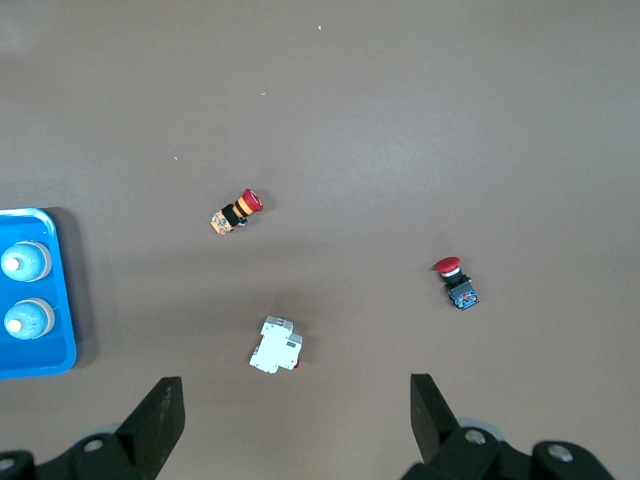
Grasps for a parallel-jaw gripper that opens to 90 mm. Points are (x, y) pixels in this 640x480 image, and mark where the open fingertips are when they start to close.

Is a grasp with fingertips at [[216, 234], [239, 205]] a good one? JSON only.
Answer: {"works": false, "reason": "finger_hits_object"}

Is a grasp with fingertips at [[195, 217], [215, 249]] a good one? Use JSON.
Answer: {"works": false, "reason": "misses"}

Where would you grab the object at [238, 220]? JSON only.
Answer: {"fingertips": [[227, 198], [250, 228]]}

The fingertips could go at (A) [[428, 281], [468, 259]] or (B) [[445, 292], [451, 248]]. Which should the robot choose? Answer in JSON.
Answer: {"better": "A", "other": "finger_hits_object"}

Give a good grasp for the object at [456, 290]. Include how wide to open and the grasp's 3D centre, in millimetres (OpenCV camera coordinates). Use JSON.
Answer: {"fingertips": [[437, 288], [471, 273]], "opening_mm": 58, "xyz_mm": [207, 62, 605]}

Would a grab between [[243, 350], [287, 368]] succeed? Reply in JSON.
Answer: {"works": true}

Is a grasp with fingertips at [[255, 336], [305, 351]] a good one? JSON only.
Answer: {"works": true}

